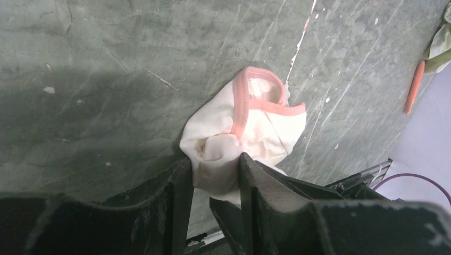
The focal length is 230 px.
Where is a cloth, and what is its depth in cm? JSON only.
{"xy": [248, 122], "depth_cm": 15.8}
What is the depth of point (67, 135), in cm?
10.0
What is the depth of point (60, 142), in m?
0.099
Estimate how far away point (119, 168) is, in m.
0.122
